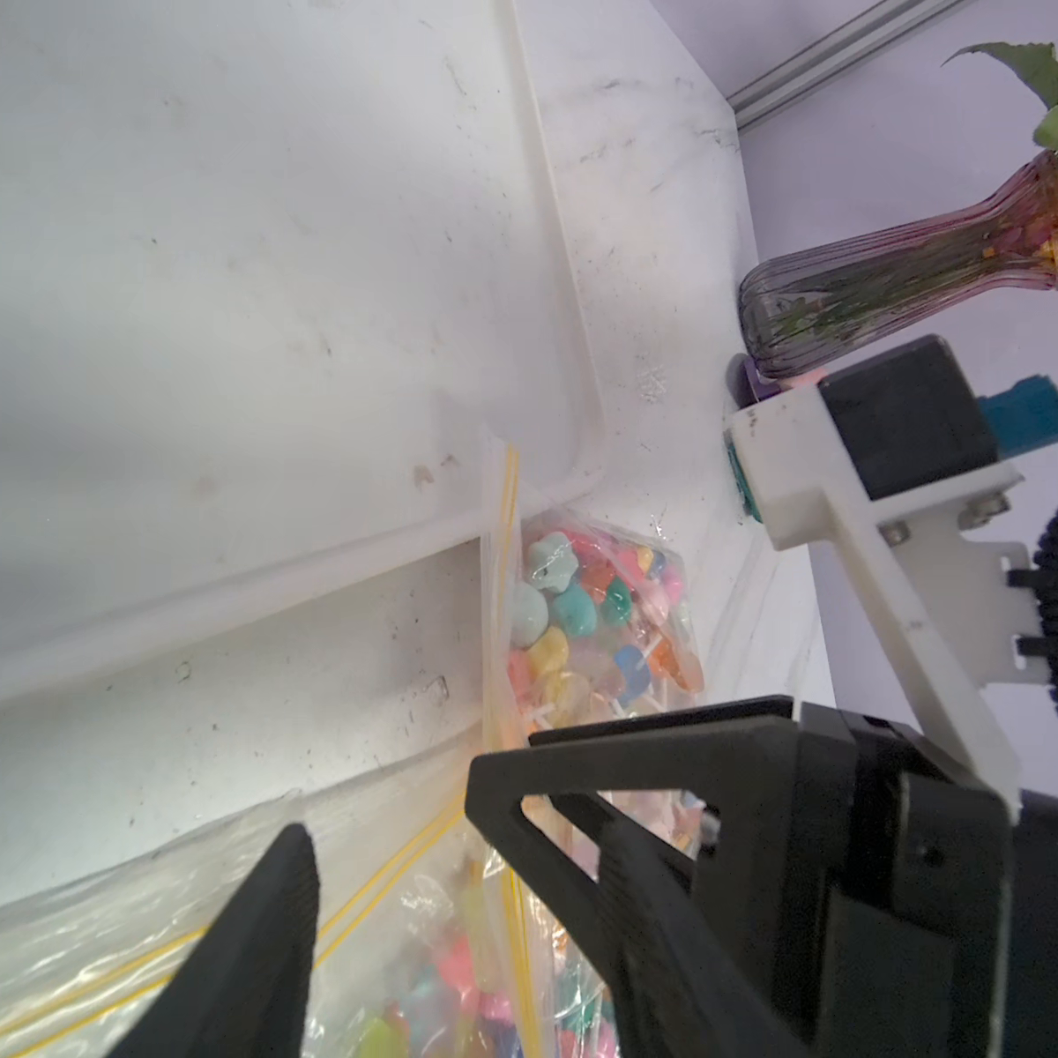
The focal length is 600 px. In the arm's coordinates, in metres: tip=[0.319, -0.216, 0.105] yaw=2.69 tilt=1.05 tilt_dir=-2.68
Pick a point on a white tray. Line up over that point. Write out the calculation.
White tray: pixel (102, 295)
Spot straight below the gripper: (225, 803)
Gap right in the image ≈ -0.048 m
Gap up in the image ≈ 0.112 m
Image right, in the arm's axes = (cos(yaw), sin(yaw)) = (cos(2.69), sin(2.69)) = (-0.900, 0.436)
Image up, in the arm's axes = (-sin(yaw), cos(yaw)) = (-0.436, -0.900)
Move = gap right × image right + gap up × image up = -0.048 × (-0.900, 0.436) + 0.112 × (-0.436, -0.900) = (-0.006, -0.122) m
Goal = tip + move = (0.319, -0.216) + (-0.006, -0.122) = (0.313, -0.338) m
Distance to move = √((-0.006)² + (-0.122)²) = 0.122 m
Lined up to begin with (within 0.02 m)? 0.122 ≥ 0.02, so no
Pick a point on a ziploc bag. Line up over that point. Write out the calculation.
Ziploc bag: pixel (43, 975)
Spot straight below the gripper: (225, 803)
Gap right in the image ≈ -0.035 m
Gap up in the image ≈ -0.027 m
Image right, in the arm's axes = (cos(yaw), sin(yaw)) = (cos(2.69), sin(2.69)) = (-0.900, 0.436)
Image up, in the arm's axes = (-sin(yaw), cos(yaw)) = (-0.436, -0.900)
Move = gap right × image right + gap up × image up = -0.035 × (-0.900, 0.436) + (-0.027) × (-0.436, -0.900) = (0.043, 0.009) m
Goal = tip + move = (0.319, -0.216) + (0.043, 0.009) = (0.362, -0.207) m
Distance to move = √(0.043² + 0.009²) = 0.044 m
Lined up to begin with (within 0.02 m)? 0.044 ≥ 0.02, so no
